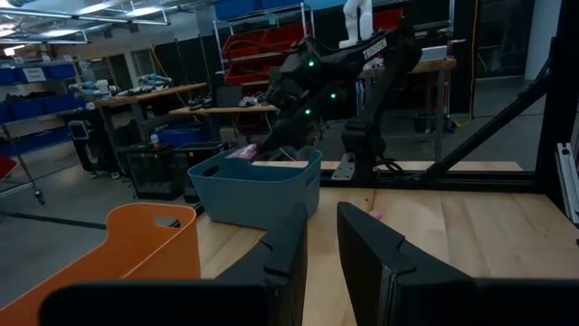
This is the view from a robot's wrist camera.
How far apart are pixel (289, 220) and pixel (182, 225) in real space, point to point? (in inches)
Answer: ~17 inches
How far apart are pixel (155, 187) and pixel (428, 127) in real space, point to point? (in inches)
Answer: ~113 inches
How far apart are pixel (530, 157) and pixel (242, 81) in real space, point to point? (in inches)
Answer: ~119 inches
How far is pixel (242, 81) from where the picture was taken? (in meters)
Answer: ~3.52 meters
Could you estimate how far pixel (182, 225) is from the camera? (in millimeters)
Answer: ~465 millimeters
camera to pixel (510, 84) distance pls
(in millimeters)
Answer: ~4594 millimeters
